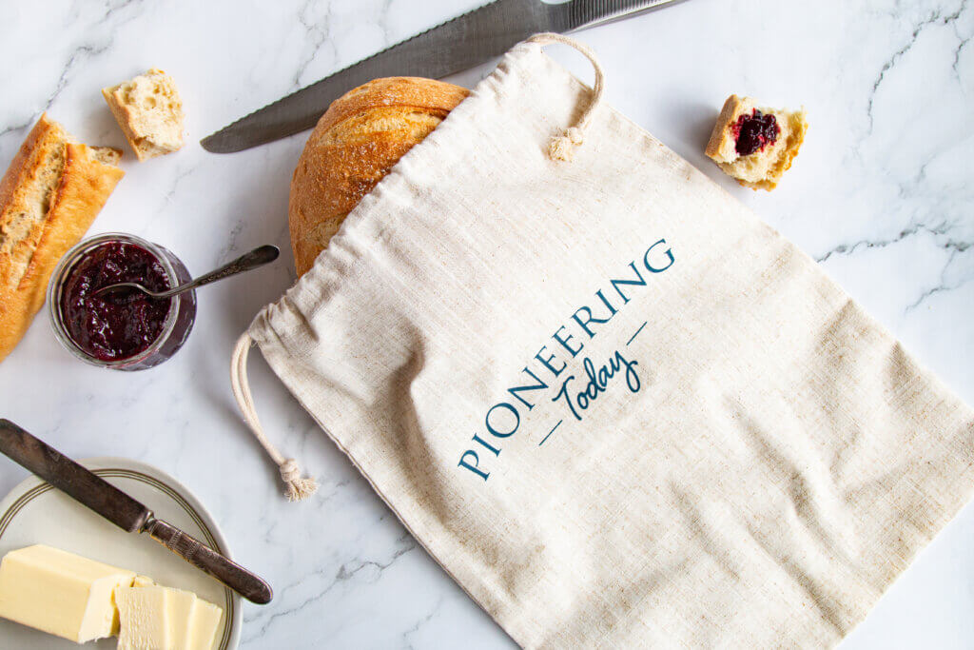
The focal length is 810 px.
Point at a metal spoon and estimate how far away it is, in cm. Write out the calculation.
Location: (208, 278)
Edges: (93, 293), (279, 254)
Size in the image = sqrt((279 - 93)^2 + (293 - 254)^2) = 190 px
Physical size ≈ 9.9 cm
Distance = focal length * physical size / size in the image = 810 * 9.9 / 190 = 42.2 cm
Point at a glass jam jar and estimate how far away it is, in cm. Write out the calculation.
Location: (119, 311)
Edges: (50, 276), (189, 330)
Size in the image = sqrt((189 - 50)^2 + (330 - 276)^2) = 149 px
Physical size ≈ 7.9 cm
Distance = focal length * physical size / size in the image = 810 * 7.9 / 149 = 42.9 cm
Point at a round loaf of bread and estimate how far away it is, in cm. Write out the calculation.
Location: (360, 153)
Edges: (291, 246), (423, 79)
Size in the image = sqrt((423 - 291)^2 + (246 - 79)^2) = 213 px
Physical size ≈ 11.0 cm
Distance = focal length * physical size / size in the image = 810 * 11.0 / 213 = 41.8 cm
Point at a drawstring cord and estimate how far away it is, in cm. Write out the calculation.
Location: (255, 428)
Edges: (234, 348), (300, 500)
Size in the image = sqrt((300 - 234)^2 + (500 - 348)^2) = 166 px
Physical size ≈ 9.3 cm
Distance = focal length * physical size / size in the image = 810 * 9.3 / 166 = 45.4 cm
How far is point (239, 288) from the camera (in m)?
0.477
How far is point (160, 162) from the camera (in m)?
0.486
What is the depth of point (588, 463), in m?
0.434
